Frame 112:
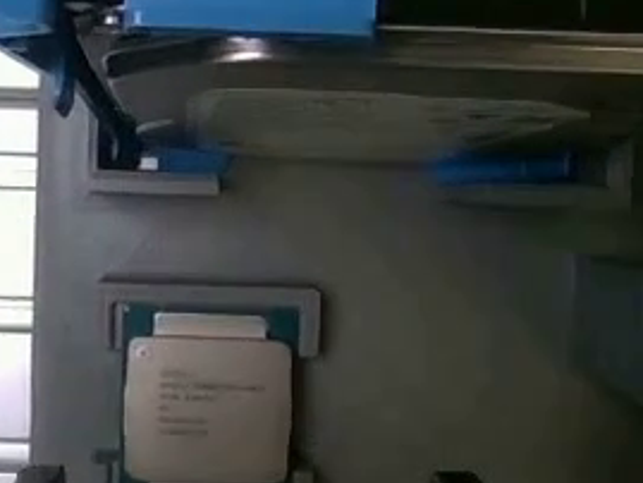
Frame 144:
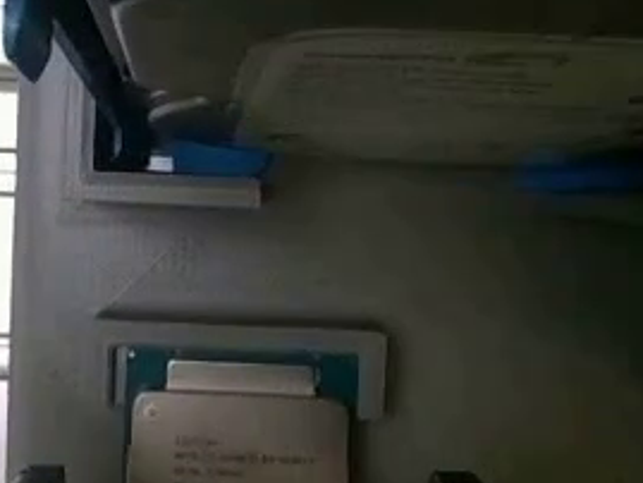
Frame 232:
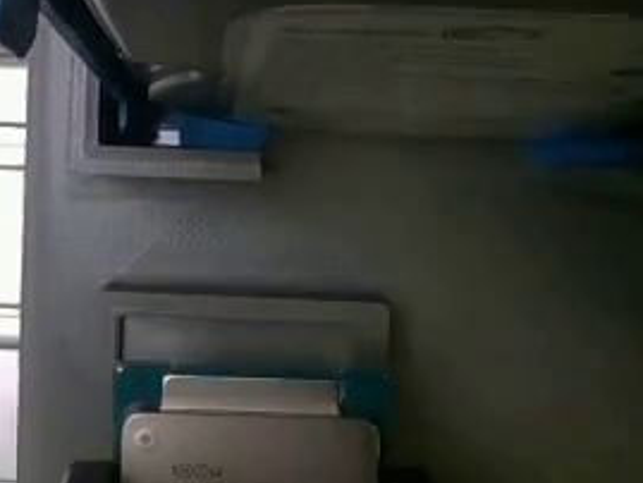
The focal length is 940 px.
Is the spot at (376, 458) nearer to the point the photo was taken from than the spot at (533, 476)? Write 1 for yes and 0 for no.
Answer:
1
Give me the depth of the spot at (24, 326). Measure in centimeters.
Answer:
19.2 centimeters
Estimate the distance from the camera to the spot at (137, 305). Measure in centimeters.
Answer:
18.6 centimeters
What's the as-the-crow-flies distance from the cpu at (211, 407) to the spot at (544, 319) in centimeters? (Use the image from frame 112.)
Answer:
9.2 centimeters
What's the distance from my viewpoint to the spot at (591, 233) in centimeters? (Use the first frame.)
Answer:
26.4 centimeters
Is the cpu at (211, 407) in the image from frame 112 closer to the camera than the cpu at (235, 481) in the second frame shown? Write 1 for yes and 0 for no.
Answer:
0
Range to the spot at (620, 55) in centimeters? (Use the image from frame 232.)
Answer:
9.5 centimeters
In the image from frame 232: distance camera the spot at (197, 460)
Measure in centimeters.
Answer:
14.3 centimeters
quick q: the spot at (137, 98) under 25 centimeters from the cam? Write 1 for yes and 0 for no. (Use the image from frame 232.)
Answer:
1
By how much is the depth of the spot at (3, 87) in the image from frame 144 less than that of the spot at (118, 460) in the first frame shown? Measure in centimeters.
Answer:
5.0 centimeters
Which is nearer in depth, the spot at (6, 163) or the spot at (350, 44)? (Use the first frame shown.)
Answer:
the spot at (350, 44)
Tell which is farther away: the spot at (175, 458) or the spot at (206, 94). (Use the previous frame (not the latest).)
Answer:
the spot at (175, 458)
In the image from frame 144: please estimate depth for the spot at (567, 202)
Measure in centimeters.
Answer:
20.0 centimeters
